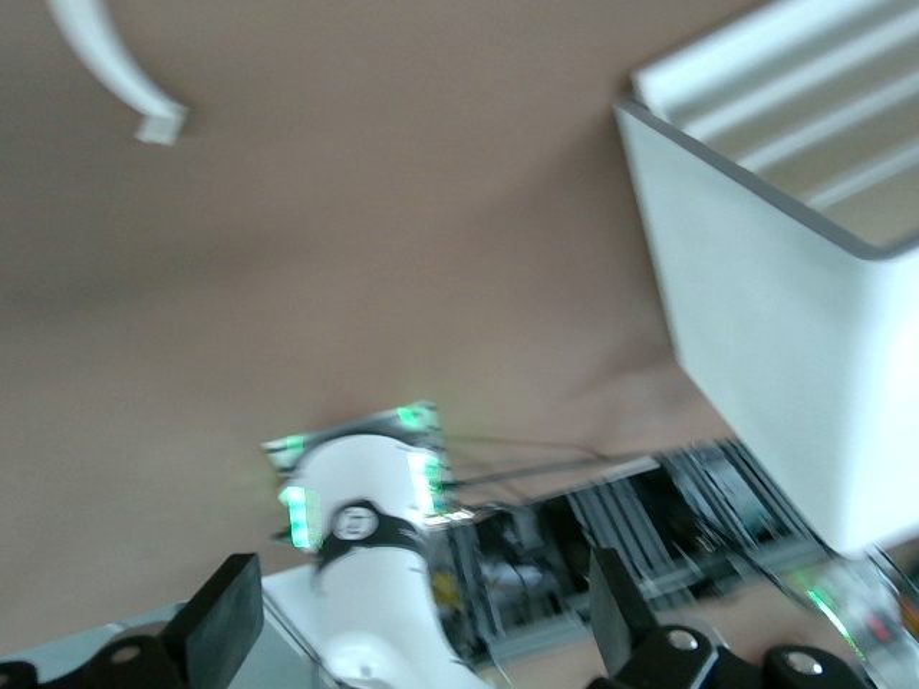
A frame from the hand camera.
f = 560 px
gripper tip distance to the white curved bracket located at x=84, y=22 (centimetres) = 40
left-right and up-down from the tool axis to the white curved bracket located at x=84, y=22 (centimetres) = left: 23 and up: 25
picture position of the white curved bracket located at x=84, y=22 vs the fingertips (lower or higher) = higher
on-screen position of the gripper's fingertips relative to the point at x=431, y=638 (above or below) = above
